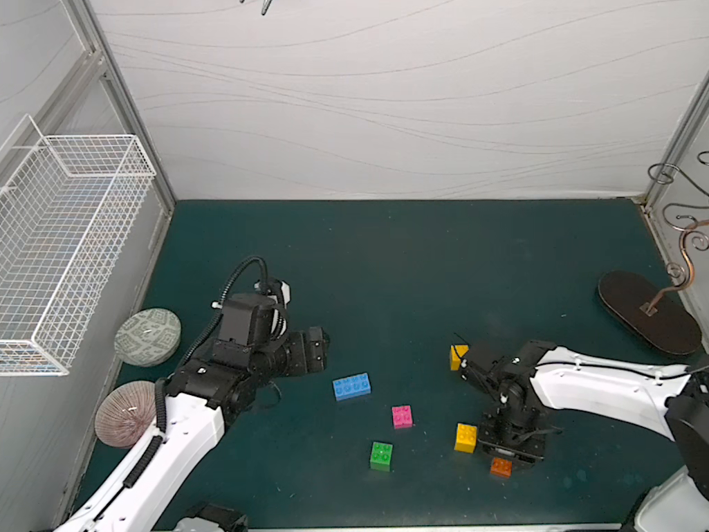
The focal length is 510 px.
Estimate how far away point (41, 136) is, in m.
0.770
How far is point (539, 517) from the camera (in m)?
0.792
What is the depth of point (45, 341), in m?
0.568
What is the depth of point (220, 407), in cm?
55.0
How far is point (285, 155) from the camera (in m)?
1.160
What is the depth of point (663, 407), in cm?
48.4
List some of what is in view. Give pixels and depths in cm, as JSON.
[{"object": "blue long lego brick", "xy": [346, 388], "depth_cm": 91.6}, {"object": "green lego brick", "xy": [382, 453], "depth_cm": 81.8}, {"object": "grey green round plate", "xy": [145, 337], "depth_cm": 97.7}, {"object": "metal scroll cup stand", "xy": [698, 217], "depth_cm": 81.4}, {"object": "pink lego brick", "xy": [402, 414], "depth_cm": 88.1}, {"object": "white wire basket", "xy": [7, 279], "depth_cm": 69.3}]
